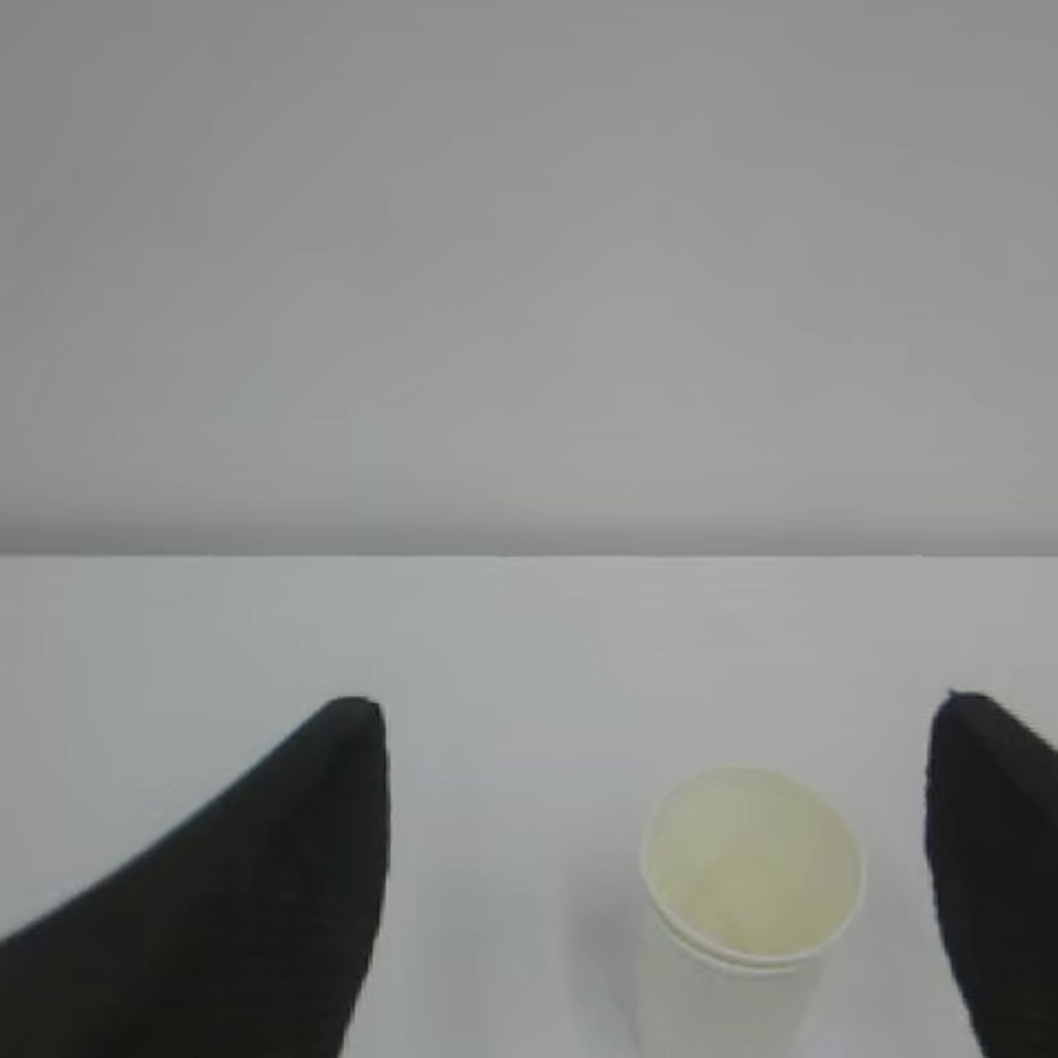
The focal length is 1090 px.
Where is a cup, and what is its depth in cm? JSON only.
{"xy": [755, 870], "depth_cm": 36.3}
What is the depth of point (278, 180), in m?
0.485
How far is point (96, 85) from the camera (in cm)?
45.2
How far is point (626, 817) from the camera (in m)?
0.447
